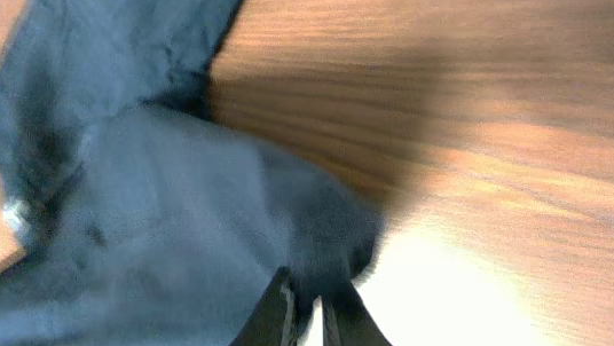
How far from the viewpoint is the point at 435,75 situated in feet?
0.806

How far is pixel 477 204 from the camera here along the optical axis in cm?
23.2

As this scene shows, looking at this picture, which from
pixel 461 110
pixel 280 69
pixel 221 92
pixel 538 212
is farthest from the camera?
pixel 221 92

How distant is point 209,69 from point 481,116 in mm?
233

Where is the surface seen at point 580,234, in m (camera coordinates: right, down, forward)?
(0.153, 0.034, 0.208)

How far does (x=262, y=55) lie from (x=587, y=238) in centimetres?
25.8

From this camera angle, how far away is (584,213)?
0.208 metres

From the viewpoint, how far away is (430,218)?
0.803 feet

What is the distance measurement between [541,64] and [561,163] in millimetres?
60

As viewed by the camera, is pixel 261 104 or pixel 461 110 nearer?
pixel 461 110

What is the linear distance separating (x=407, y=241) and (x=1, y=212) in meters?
0.516

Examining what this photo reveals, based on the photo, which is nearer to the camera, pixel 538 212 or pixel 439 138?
pixel 538 212

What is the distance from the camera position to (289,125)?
0.296m

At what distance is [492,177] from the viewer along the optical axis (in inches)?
9.02

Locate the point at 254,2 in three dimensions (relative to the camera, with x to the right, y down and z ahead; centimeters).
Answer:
(-4.5, -14.8, 31.6)

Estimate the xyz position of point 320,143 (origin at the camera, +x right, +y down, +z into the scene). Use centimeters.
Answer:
(1.0, -2.2, 28.3)

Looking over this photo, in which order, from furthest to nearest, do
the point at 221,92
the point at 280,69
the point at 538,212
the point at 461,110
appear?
the point at 221,92
the point at 280,69
the point at 461,110
the point at 538,212

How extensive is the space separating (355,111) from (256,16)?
128 millimetres

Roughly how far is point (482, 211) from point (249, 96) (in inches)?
7.86

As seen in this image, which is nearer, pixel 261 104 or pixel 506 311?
pixel 506 311

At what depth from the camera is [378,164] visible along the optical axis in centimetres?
26.2

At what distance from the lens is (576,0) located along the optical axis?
21.1 centimetres

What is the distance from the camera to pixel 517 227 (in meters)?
0.222
